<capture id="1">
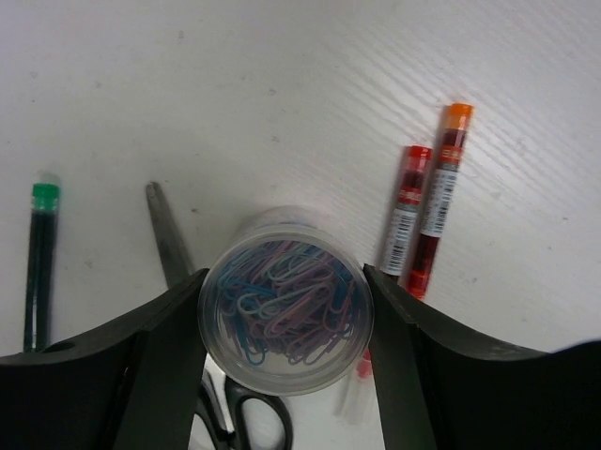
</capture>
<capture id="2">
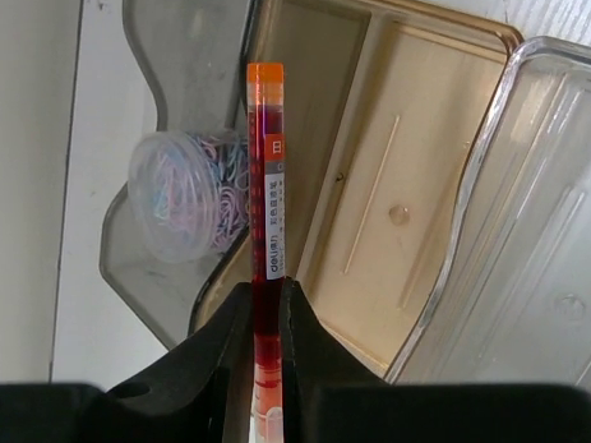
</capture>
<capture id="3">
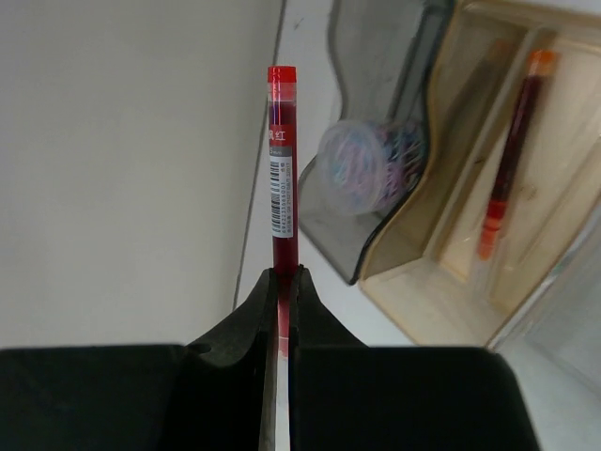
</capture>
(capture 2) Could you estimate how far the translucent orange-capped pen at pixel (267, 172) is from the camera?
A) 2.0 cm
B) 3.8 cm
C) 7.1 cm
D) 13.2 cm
D
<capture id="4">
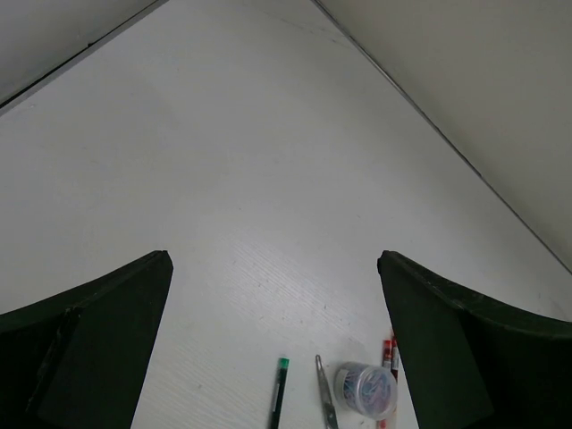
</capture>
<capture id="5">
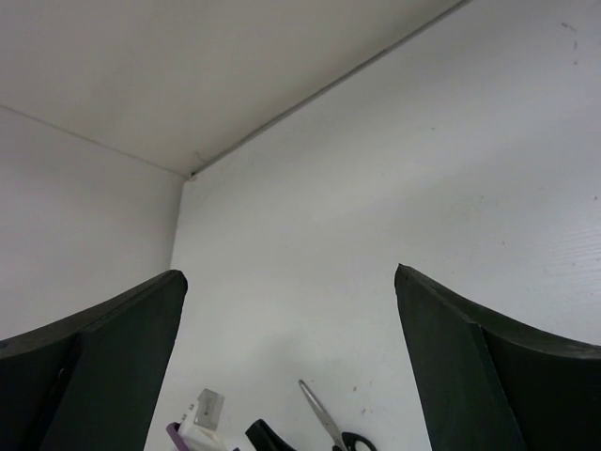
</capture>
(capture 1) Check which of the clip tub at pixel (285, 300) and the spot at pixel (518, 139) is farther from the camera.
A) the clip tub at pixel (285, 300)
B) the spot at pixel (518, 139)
B
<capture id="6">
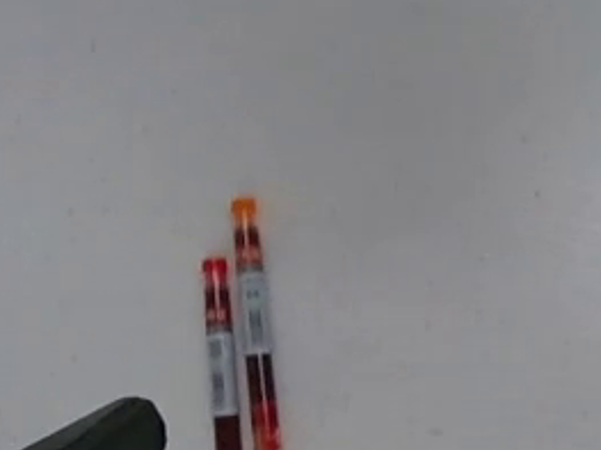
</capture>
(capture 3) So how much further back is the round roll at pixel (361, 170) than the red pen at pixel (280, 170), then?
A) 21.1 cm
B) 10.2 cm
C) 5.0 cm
B
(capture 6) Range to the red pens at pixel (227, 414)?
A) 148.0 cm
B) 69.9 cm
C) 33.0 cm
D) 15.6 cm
C
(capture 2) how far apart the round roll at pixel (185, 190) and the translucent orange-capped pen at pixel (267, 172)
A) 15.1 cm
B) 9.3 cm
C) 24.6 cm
B
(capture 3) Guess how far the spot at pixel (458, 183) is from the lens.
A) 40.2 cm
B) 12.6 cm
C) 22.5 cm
C
